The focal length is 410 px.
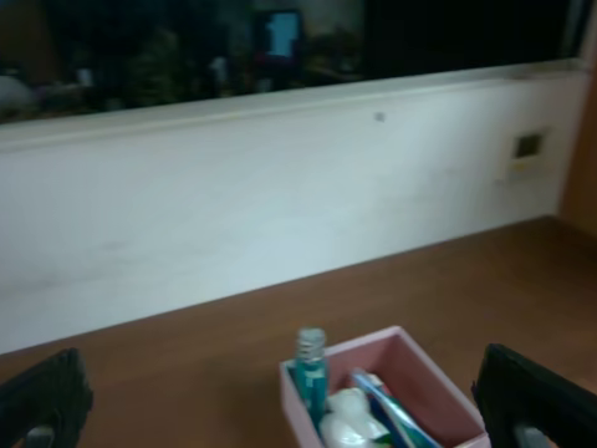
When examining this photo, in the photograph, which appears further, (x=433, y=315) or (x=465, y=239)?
(x=465, y=239)

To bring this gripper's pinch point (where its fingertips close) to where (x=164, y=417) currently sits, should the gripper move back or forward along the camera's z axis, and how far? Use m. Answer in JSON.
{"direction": "forward", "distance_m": 0.491}

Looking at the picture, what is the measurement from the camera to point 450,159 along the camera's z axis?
0.91m

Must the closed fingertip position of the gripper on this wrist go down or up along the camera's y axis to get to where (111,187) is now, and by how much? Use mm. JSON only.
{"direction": "up", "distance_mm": 94}

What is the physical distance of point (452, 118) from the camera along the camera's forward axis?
860 millimetres

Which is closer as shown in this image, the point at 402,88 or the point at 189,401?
the point at 189,401

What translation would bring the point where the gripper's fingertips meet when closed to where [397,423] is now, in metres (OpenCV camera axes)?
(0.139, 0.240, 0.459)

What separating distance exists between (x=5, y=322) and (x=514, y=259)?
1.04 meters

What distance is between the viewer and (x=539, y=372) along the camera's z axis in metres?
0.08

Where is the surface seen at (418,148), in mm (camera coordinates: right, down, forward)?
(253, -159, 861)

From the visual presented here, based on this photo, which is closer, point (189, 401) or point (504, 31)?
point (189, 401)

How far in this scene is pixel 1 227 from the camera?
2.000 feet

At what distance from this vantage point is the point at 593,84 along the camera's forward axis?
3.140 feet

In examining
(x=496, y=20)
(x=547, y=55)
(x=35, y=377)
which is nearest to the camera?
(x=35, y=377)

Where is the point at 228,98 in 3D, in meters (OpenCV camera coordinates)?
(-0.120, -0.213, 0.684)

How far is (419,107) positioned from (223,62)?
400mm

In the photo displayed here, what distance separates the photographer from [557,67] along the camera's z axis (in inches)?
36.72

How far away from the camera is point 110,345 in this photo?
0.72 meters

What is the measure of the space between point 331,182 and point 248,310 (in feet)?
0.99

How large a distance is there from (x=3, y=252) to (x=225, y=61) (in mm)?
474

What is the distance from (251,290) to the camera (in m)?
0.85

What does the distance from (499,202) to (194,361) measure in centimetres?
82.5

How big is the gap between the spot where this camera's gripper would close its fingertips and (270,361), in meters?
0.62

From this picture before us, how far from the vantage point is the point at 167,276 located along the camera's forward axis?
760 mm

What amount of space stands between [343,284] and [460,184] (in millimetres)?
368

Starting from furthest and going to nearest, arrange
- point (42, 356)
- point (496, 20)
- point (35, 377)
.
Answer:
point (496, 20), point (42, 356), point (35, 377)

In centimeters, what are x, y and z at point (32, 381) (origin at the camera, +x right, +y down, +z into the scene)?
(-5.0, 3.0, 7.4)
